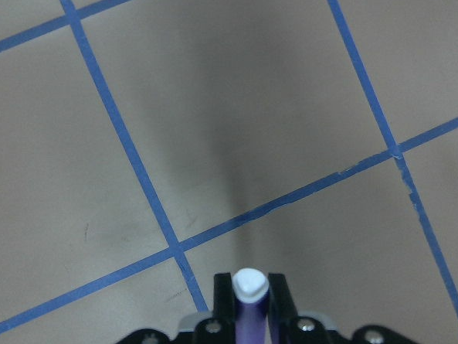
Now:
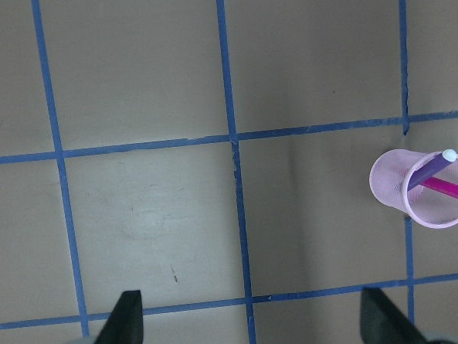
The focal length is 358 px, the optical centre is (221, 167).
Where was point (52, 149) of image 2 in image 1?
[165, 245]
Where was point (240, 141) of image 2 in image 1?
[405, 153]
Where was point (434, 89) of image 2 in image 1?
out of view
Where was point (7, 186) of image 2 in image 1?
[117, 317]
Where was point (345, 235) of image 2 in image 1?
out of view
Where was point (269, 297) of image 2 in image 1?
out of view
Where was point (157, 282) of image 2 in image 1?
out of view
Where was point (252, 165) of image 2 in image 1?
[429, 179]
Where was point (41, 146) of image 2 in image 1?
[149, 246]
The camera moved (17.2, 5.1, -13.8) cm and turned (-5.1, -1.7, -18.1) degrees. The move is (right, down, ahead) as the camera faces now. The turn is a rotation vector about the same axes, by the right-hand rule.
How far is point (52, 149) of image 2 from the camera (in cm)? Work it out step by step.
Match in image 1: (165, 245)
Lens distortion: small
With the camera's turn undone = (165, 245) rotated by (5.1, 1.7, 18.1) degrees = (160, 193)
Disparity in x = 160 - 52 = 108 px
Pixels from centre = 160 - 221 = -61 px
Depth = (focal length * move right - pixels from centre * move ahead) / disparity = (358 * 17.2 - (-61) * (-13.8)) / 108 = (6157.6 - 841.8) / 108 = 5315.8 / 108 = 49.2 cm
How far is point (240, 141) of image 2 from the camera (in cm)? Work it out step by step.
Match in image 1: (405, 153)
Lens distortion: small
With the camera's turn undone = (405, 153) rotated by (5.1, 1.7, 18.1) degrees = (419, 182)
Disparity in x = 419 - 240 = 179 px
Pixels from centre = 419 - 221 = 198 px
Depth = (focal length * move right - pixels from centre * move ahead) / disparity = (358 * 17.2 - 198 * (-13.8)) / 179 = (6157.6 - (-2732.4)) / 179 = 8890 / 179 = 49.7 cm
